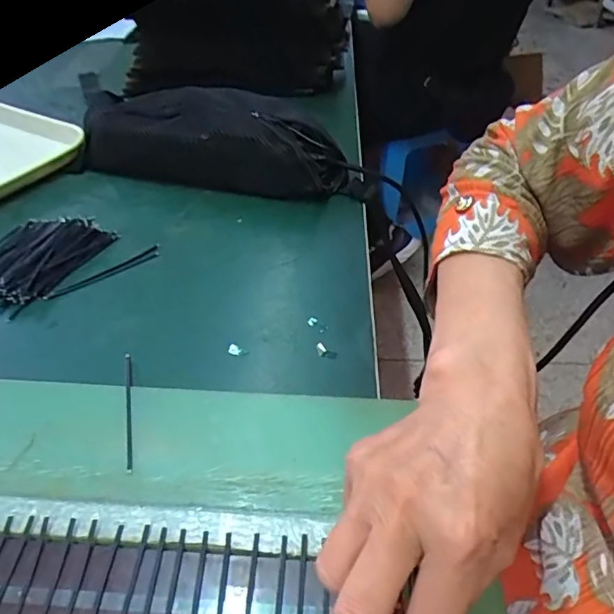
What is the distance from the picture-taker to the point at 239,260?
43.4 cm

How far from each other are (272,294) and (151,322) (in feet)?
0.309

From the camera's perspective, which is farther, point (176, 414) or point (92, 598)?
point (176, 414)

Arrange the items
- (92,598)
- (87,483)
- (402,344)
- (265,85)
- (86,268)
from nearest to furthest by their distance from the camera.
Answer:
(92,598), (87,483), (86,268), (265,85), (402,344)

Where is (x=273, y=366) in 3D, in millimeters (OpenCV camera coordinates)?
(-23, 41, 358)

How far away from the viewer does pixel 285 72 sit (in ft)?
2.089

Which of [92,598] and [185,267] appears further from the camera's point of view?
[185,267]

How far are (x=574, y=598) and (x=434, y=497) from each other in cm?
16.2

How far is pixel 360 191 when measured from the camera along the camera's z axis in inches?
20.81

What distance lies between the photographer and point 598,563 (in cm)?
27.4

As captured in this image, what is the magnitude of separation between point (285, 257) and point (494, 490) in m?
0.284

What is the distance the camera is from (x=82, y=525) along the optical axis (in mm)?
270

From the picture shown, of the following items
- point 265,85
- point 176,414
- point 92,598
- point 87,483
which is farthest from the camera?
point 265,85

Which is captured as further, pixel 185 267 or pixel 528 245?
pixel 185 267

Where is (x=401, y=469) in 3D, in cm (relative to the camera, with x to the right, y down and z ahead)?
(3.8, 6.5, 20.8)

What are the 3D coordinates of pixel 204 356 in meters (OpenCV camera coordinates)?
(-0.071, 0.034, 0.359)

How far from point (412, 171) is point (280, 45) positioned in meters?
0.895

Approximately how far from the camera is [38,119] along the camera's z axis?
566 millimetres

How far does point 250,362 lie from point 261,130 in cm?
23.2

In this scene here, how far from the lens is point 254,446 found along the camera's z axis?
0.305 m

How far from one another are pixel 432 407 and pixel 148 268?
27.7cm

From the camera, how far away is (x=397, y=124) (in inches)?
46.43

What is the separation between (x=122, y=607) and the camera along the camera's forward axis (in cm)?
24.2
